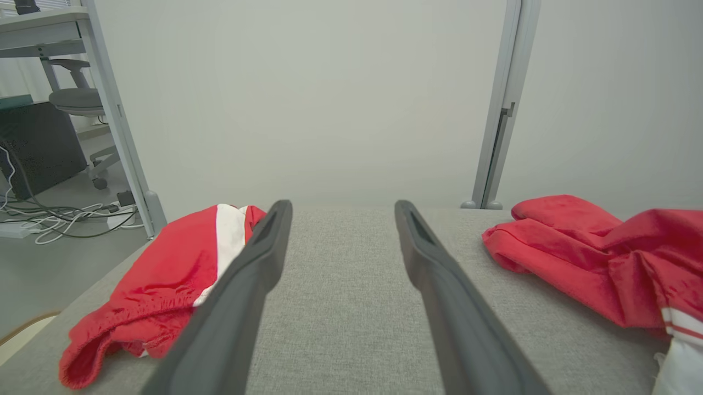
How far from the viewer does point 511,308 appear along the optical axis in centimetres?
24.8

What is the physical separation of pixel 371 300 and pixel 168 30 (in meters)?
0.76

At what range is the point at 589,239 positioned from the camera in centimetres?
24.8

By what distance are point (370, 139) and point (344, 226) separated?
1.132 feet

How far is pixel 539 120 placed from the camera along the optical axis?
62.8 centimetres

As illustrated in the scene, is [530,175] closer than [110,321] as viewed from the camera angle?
No

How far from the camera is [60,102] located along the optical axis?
4.249 ft

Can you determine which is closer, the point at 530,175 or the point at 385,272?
the point at 385,272

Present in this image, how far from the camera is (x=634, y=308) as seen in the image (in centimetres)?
19.9

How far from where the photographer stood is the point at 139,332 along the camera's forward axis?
0.20 meters

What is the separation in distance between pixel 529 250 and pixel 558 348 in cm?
9.4

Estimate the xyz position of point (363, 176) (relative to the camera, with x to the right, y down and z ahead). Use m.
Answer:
(0.032, -0.038, 0.727)

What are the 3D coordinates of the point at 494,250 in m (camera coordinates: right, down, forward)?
(0.156, 0.066, 0.292)

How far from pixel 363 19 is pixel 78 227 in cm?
138.9

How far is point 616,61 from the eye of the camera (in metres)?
0.56

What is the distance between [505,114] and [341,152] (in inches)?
16.02

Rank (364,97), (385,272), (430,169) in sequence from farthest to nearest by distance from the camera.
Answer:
1. (430,169)
2. (364,97)
3. (385,272)

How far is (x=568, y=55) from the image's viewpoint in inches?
22.29

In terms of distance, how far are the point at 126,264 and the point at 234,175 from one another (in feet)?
1.43

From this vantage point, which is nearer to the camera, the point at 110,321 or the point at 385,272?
the point at 110,321

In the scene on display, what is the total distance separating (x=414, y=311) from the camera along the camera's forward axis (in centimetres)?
25.0

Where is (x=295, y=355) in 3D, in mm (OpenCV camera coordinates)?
(-46, 135, 217)

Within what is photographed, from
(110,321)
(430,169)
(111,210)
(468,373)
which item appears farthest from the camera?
(111,210)
